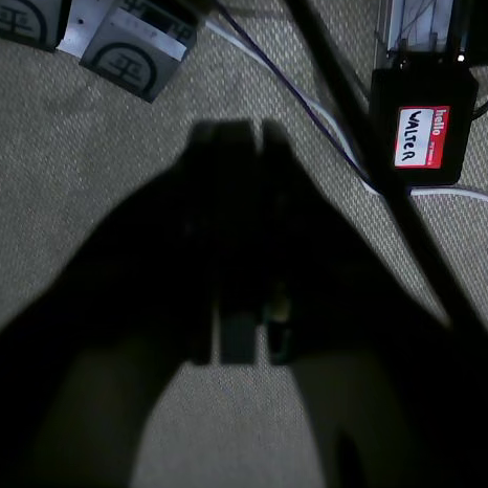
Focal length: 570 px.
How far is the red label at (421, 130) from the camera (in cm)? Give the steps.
Real size ≈ 6.8 cm
Endpoints: (417, 169), (425, 106)
Size in the image = √((425 - 417)² + (169 - 106)²) = 64 px
Distance = focal length · real size / size in the image = 570 · 6.8 / 64 = 60.6 cm
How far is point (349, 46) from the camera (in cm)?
59.7
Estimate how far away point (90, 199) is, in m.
0.703
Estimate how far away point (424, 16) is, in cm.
53.5
